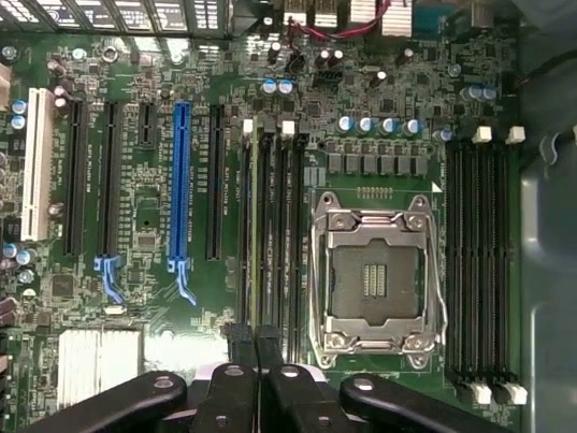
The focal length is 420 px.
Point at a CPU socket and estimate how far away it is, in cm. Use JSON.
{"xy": [377, 303], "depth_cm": 24.8}
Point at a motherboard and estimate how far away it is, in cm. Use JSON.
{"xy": [186, 188], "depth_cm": 24.7}
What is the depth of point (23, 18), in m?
0.237
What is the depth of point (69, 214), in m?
0.242
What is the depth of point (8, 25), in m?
0.245
